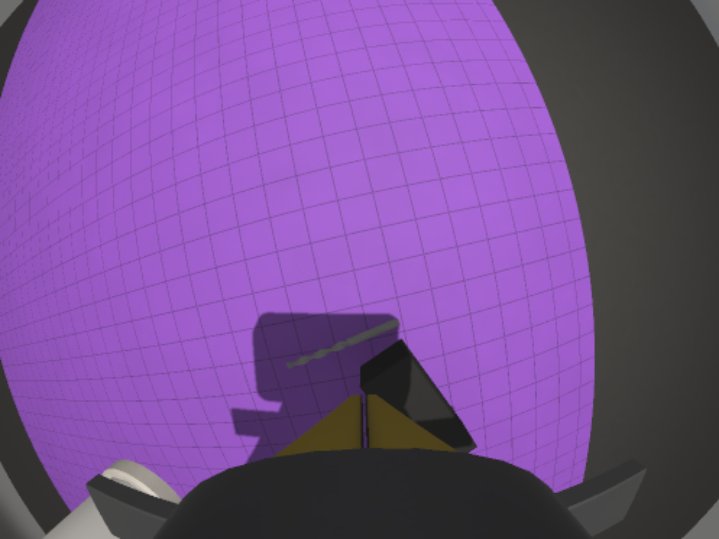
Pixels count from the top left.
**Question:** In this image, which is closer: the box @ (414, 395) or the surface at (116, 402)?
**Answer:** The box @ (414, 395)

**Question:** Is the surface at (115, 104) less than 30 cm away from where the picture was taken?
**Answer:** Yes

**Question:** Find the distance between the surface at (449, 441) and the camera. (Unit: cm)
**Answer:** About 13.5 cm

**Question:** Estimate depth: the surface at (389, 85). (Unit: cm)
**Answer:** About 15.9 cm

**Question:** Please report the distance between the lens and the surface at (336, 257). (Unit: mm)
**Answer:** About 163 mm

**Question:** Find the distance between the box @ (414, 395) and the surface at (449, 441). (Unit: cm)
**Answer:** About 3.5 cm

